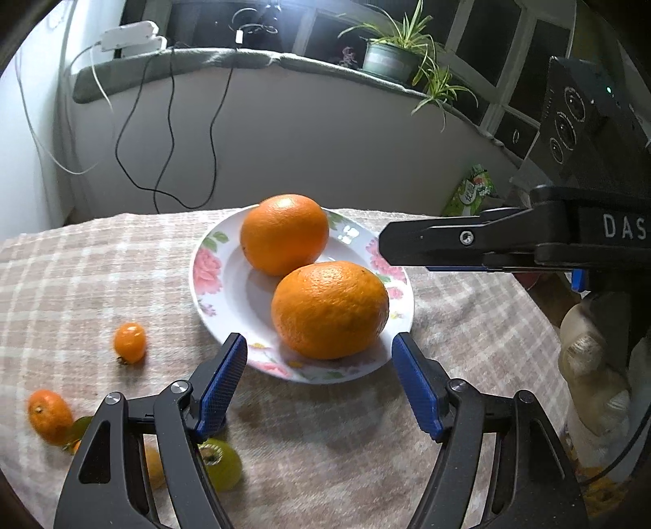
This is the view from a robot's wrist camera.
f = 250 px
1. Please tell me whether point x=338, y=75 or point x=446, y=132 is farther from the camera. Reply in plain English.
Seen from the camera, of point x=338, y=75 and point x=446, y=132 the further one is point x=446, y=132.
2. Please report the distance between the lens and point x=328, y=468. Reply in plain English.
The z-distance from the camera to point x=328, y=468 is 11.9 cm.
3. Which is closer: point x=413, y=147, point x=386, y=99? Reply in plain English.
Of point x=413, y=147 and point x=386, y=99, the lower depth value goes to point x=386, y=99.
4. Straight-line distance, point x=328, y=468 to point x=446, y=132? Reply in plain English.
Measured in 3D, the distance from point x=328, y=468 to point x=446, y=132 is 80.6 cm.
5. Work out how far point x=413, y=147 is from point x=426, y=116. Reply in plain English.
Point x=426, y=116 lies at a distance from point x=413, y=147 of about 10.3 cm.
